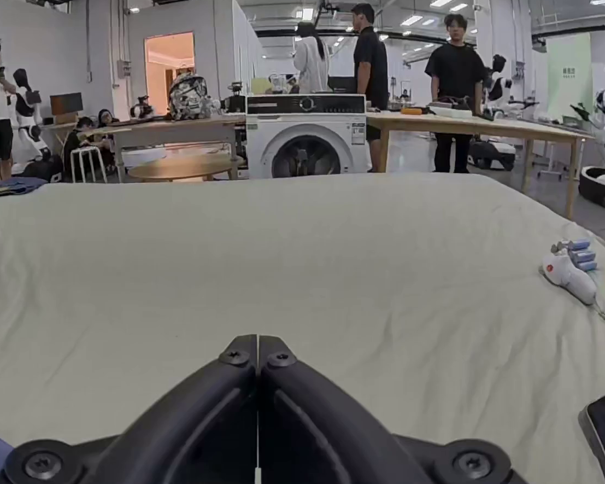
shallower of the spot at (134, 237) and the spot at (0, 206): the spot at (134, 237)
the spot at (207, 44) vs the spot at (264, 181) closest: the spot at (264, 181)
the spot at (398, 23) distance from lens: 7.058 m
